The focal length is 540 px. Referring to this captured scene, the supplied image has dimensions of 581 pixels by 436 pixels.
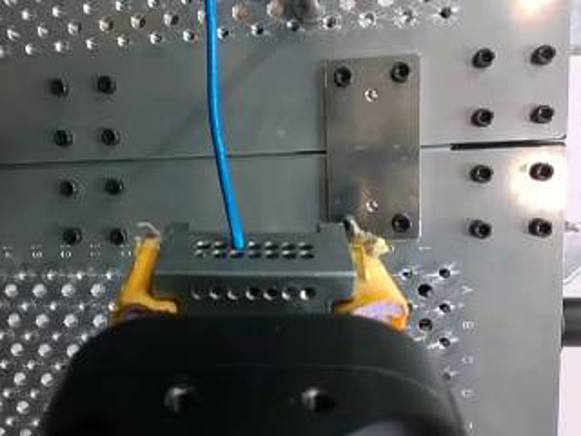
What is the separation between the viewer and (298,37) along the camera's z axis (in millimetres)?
317

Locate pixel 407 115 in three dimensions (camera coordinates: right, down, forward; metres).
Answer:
(0.065, -0.057, 0.312)

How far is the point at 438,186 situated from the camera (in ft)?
1.033

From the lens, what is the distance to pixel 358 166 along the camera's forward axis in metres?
0.316

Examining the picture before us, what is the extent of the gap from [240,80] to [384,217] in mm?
115

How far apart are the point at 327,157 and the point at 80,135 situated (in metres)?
0.152

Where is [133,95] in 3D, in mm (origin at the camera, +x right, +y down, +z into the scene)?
(-95, -74, 327)

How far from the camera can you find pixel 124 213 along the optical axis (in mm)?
334

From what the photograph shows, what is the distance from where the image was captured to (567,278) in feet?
1.083

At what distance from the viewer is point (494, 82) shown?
1.015ft

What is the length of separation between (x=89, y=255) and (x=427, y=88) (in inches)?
8.90

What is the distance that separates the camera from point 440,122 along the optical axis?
313 millimetres

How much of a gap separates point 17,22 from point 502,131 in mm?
297

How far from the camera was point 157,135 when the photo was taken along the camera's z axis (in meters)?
0.327

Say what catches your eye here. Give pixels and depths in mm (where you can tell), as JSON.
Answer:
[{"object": "bolted metal plate", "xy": [373, 144], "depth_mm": 314}, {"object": "blue cable", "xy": [218, 118]}, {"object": "dark grey connector", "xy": [247, 273]}]
